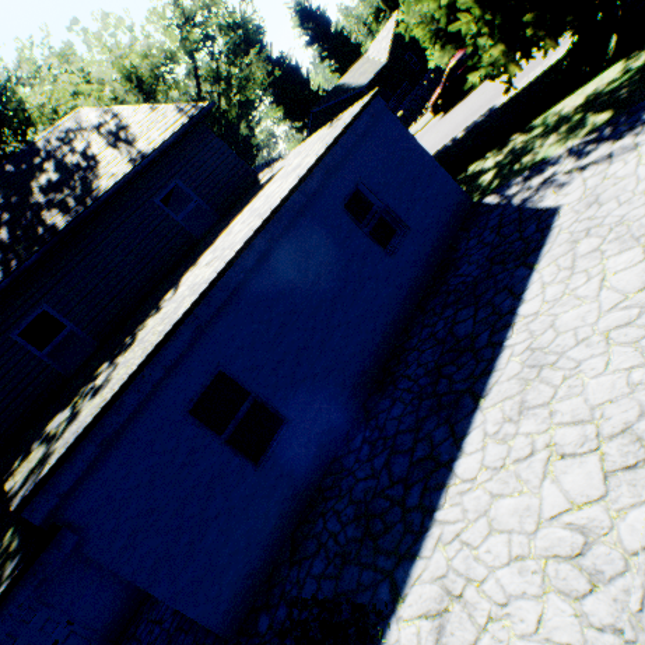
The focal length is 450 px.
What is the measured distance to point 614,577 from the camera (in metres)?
3.19

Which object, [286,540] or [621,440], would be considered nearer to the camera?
[621,440]

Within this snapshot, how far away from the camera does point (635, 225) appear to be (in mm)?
5714

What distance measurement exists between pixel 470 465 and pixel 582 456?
4.10 ft

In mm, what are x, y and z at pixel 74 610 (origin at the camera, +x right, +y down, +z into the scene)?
(-5345, 6211, 9326)

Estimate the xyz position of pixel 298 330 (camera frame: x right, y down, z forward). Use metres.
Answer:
(-0.43, 0.16, 7.89)

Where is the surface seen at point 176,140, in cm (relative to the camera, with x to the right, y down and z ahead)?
(-417, -517, 1279)

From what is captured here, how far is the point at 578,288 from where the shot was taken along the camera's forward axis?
5.72m

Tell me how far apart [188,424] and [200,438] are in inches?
11.2

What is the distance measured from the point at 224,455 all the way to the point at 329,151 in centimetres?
618

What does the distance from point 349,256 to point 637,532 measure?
646 cm

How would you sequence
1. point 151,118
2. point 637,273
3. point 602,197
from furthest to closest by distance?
point 151,118 → point 602,197 → point 637,273

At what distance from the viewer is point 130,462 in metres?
6.11

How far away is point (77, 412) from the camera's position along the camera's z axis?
6.82 metres

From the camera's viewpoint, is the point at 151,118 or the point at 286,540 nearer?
the point at 286,540

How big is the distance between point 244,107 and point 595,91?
15667mm

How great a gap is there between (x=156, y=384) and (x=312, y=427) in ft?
8.76

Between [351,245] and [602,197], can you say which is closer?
[602,197]

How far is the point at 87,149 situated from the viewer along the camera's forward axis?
14.0 m

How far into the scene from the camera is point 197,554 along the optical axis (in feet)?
20.5

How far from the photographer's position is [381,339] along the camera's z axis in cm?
872

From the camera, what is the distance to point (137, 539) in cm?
593

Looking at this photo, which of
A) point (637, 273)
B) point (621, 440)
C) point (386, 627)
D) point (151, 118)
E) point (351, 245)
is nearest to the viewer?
point (621, 440)
